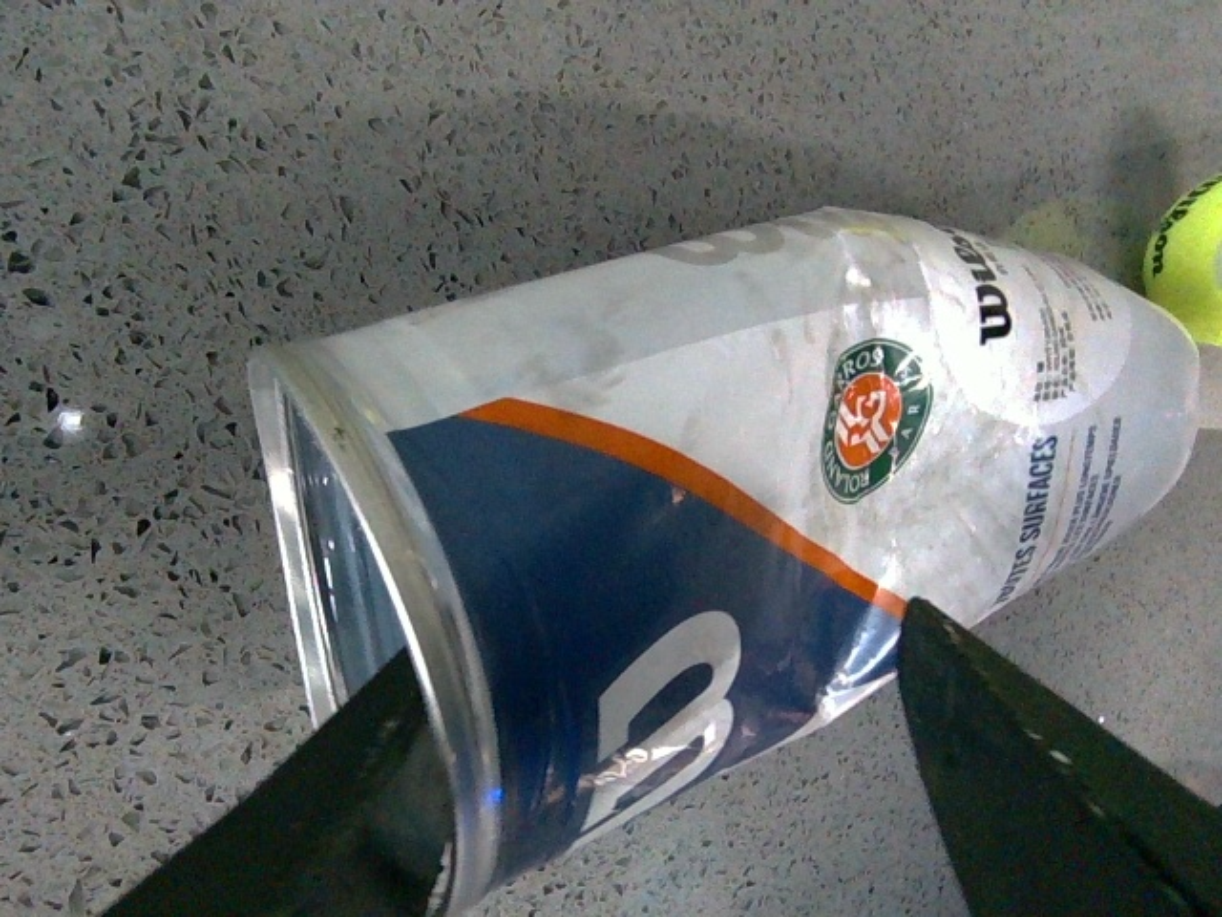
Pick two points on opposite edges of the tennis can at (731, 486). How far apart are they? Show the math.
Actual span ~ 8.0 cm
Endpoints: (613, 260), (847, 709)
Span in pixels = sqrt((847 - 613)**2 + (709 - 260)**2) = 506 px
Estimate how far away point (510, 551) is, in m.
0.079
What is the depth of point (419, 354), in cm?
8.5
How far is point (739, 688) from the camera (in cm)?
10.5
